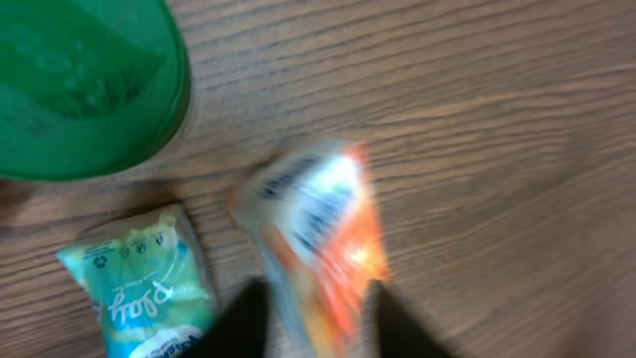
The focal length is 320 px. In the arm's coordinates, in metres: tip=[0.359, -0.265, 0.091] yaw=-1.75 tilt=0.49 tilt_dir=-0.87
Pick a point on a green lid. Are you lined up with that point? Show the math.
Green lid: pixel (95, 71)
Spot straight below the gripper: (263, 224)
Gap right in the picture ≈ -0.057 m
Gap up in the picture ≈ 0.063 m
Picture right, in the arm's axes = (cos(yaw), sin(yaw)) = (cos(-1.75), sin(-1.75)) = (-0.178, -0.984)
Picture up, in the arm's axes = (-sin(yaw), cos(yaw)) = (0.984, -0.178)
Move = gap right * picture right + gap up * picture up = -0.057 * (-0.178, -0.984) + 0.063 * (0.984, -0.178) = (0.072, 0.045) m
Target = tip + move = (0.359, -0.265) + (0.072, 0.045) = (0.431, -0.220) m
Length of the move = sqrt(0.072^2 + 0.045^2) = 0.085 m
Lined up (within 0.02 m)? 0.085 >= 0.02, so no
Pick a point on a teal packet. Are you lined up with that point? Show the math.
Teal packet: pixel (135, 262)
Spot straight below the gripper: (263, 224)
Gap right in the picture ≈ -0.061 m
Gap up in the picture ≈ -0.006 m
Picture right, in the arm's axes = (cos(yaw), sin(yaw)) = (cos(-1.75), sin(-1.75)) = (-0.178, -0.984)
Picture up, in the arm's axes = (-sin(yaw), cos(yaw)) = (0.984, -0.178)
Move = gap right * picture right + gap up * picture up = -0.061 * (-0.178, -0.984) + (-0.006) * (0.984, -0.178) = (0.005, 0.061) m
Target = tip + move = (0.359, -0.265) + (0.005, 0.061) = (0.364, -0.204) m
Length of the move = sqrt(0.005^2 + 0.061^2) = 0.061 m
Lined up (within 0.02 m)? 0.061 >= 0.02, so no
